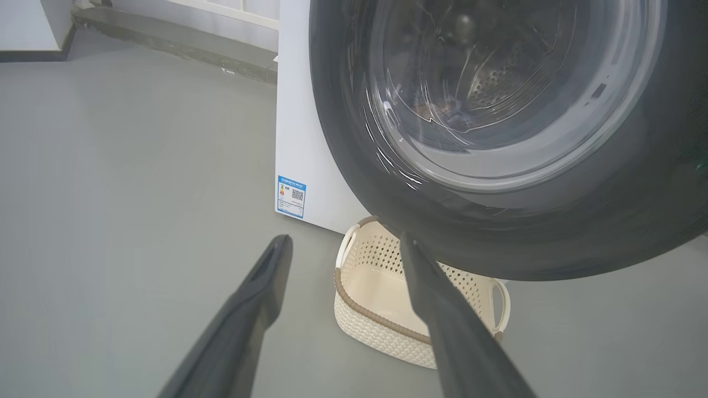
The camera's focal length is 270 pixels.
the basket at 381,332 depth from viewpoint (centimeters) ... 41.0
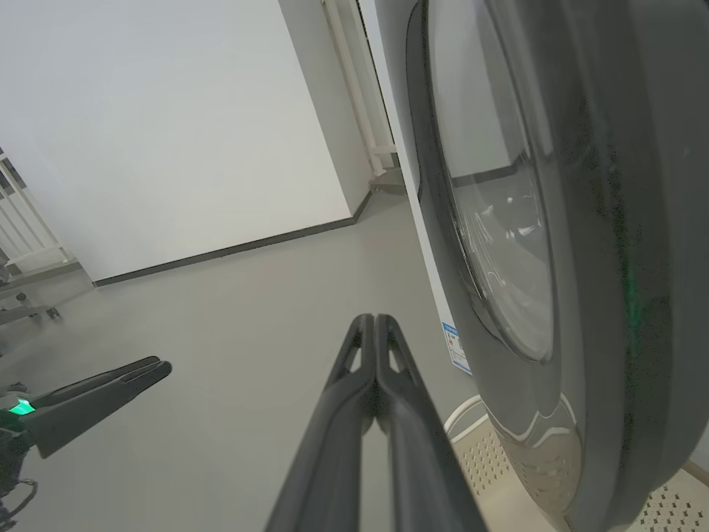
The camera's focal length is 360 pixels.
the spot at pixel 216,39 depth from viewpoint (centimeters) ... 133.7
